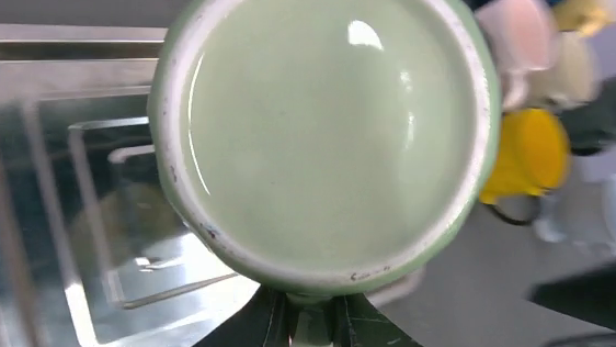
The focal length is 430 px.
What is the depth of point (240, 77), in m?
0.087
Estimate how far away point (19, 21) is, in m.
0.280
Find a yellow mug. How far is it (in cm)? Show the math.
Pixel: (534, 158)
Endpoints: (520, 194), (545, 110)
Size in the image = √((545 - 520)² + (194 - 110)²) = 88 px
Actual size ≈ 9.4 cm
Distance from the camera = focal length × actual size / size in the image = 430 × 9.4 / 88 = 45.9 cm
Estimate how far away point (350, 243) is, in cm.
9.3
